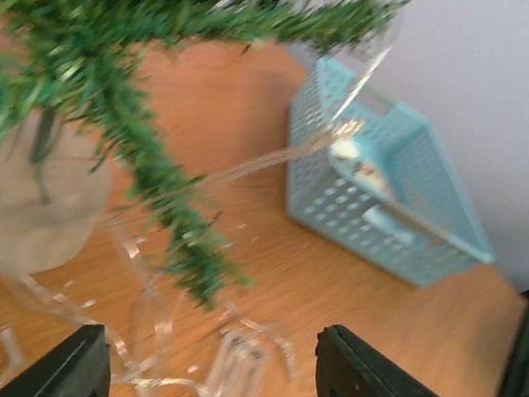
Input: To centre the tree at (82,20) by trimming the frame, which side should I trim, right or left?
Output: right
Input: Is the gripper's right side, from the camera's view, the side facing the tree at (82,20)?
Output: no
